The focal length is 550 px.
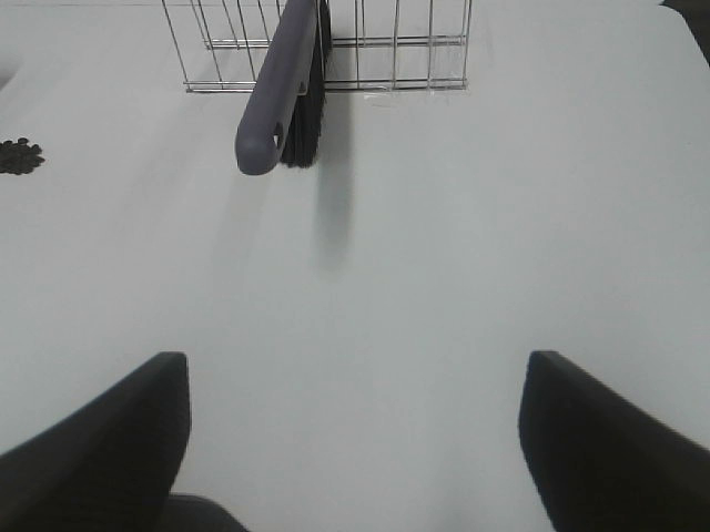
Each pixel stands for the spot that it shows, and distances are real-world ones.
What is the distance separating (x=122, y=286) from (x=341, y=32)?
1.277 feet

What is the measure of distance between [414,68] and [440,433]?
399 mm

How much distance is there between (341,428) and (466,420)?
85 millimetres

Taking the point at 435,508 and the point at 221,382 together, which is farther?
the point at 221,382

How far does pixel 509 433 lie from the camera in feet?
1.208

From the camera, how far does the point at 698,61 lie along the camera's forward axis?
582 millimetres

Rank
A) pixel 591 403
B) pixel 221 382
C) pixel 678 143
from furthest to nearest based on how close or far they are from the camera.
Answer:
pixel 678 143 → pixel 221 382 → pixel 591 403

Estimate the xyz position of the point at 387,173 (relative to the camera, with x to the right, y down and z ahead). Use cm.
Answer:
(3.0, -6.8, 51.5)

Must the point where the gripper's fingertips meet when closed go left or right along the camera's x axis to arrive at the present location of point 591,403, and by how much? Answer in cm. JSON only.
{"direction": "right", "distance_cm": 3.9}

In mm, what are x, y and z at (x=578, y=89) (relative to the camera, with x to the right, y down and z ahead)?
(227, -160, 568)

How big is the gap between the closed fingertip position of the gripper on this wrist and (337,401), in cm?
27.8

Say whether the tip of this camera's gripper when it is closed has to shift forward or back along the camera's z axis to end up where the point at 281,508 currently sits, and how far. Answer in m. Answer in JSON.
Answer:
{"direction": "forward", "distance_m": 0.229}

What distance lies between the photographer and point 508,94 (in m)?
0.570

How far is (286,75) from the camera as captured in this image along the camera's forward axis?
401 mm

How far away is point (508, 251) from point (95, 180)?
384mm

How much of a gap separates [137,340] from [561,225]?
35.3cm

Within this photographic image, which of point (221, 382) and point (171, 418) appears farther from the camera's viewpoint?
point (221, 382)

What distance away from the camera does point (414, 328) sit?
16.43 inches

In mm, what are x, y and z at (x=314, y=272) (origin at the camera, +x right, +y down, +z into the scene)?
(-33, 21, 453)

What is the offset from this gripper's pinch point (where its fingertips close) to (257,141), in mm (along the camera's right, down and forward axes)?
(-62, -98, 231)

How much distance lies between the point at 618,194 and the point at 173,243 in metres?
0.386

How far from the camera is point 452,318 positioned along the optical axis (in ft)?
1.379

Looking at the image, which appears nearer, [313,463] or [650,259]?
[313,463]

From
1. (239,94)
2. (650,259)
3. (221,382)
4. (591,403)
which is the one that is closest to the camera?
(591,403)

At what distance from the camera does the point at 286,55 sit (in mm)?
416

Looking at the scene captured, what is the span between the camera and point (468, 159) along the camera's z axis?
20.47 inches

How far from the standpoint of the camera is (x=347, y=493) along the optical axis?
13.88 inches
